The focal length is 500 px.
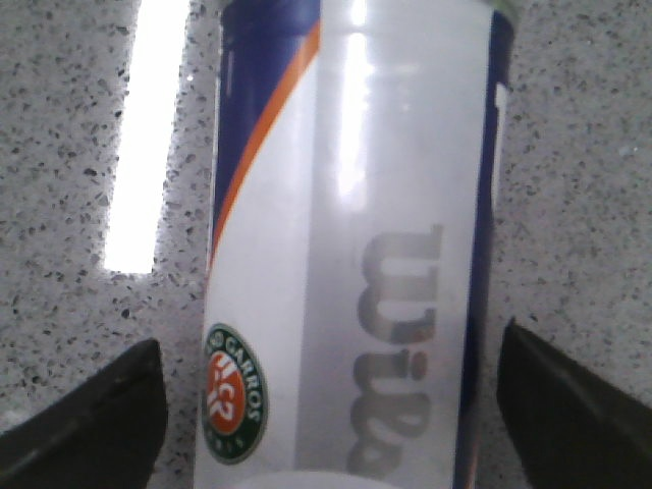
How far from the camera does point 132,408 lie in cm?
9.7

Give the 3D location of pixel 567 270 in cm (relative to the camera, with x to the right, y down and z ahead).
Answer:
(9.0, 1.4, 18.5)

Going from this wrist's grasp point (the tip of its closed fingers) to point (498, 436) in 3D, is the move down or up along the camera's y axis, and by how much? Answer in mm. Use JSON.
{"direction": "down", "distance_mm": 42}

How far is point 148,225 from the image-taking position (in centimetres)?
16.2

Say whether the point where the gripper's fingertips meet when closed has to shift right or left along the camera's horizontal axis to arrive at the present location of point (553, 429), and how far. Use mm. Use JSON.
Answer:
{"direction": "right", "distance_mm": 39}

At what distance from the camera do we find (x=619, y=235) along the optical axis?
0.187 m

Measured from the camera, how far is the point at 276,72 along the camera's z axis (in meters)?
0.085

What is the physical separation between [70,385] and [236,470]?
0.094 meters

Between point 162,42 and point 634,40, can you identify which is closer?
point 162,42

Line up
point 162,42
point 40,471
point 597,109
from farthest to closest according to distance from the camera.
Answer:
point 597,109 > point 162,42 > point 40,471

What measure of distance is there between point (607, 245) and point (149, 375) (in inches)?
6.49

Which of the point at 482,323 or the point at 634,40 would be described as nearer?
the point at 482,323

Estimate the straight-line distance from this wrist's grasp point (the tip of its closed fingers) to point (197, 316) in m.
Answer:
0.067

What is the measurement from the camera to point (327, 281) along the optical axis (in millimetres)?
86

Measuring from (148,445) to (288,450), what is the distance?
0.034 metres

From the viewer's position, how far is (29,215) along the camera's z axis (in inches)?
6.19

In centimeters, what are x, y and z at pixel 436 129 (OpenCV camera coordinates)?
(2.0, -1.8, 8.8)

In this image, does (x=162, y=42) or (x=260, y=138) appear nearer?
(x=260, y=138)

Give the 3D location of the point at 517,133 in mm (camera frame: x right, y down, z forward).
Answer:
(69, -35, 179)

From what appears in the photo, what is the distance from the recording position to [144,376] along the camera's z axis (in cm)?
10.2

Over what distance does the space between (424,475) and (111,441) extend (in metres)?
0.056

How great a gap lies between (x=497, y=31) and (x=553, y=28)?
0.341 feet

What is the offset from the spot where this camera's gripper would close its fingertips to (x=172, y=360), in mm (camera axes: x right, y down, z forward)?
(-52, 10, 49)

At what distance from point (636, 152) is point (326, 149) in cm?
15.4

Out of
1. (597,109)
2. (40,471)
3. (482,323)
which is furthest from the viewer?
(597,109)

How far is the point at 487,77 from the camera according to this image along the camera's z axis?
0.303 ft

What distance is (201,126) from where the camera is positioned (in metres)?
0.163
